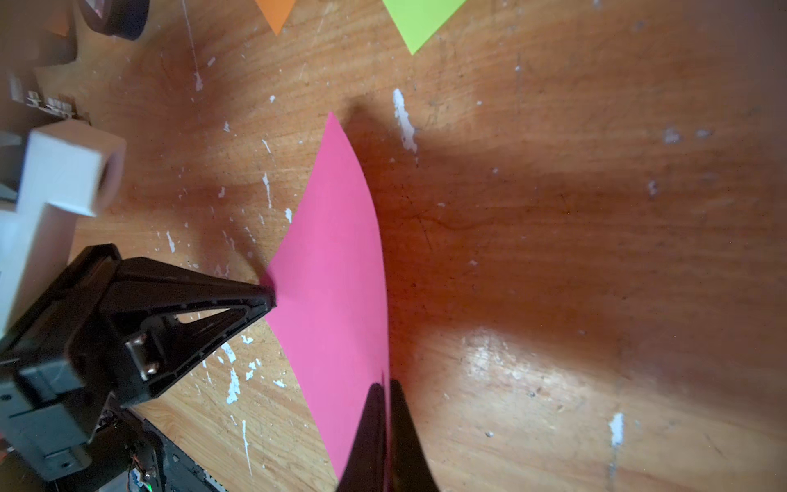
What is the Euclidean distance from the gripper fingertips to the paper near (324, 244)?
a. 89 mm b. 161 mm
a
